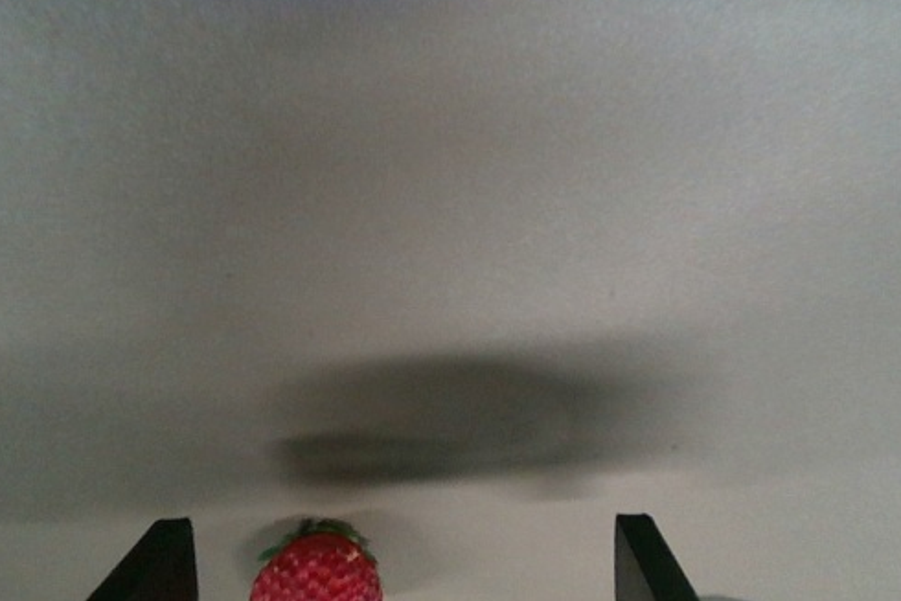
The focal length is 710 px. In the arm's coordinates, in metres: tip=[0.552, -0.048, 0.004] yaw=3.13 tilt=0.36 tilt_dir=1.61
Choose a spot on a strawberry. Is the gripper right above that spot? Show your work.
Strawberry: pixel (315, 598)
Going straight down, the gripper lands at: (407, 497)
Gap right in the picture ≈ -0.020 m
Gap up in the picture ≈ -0.009 m
Picture right, in the arm's axes = (cos(yaw), sin(yaw)) = (cos(3.13), sin(3.13)) = (-1.000, 0.012)
Picture up, in the arm's axes = (-sin(yaw), cos(yaw)) = (-0.012, -1.000)
Move = gap right × picture right + gap up × picture up = -0.020 × (-1.000, 0.012) + (-0.009) × (-0.012, -1.000) = (0.020, 0.009) m
Target = tip + move = (0.552, -0.048) + (0.020, 0.009) = (0.572, -0.039) m
Length of the move = √(0.020² + 0.009²) = 0.022 m
Lined up (within 0.02 m)? 0.022 ≥ 0.02, so no
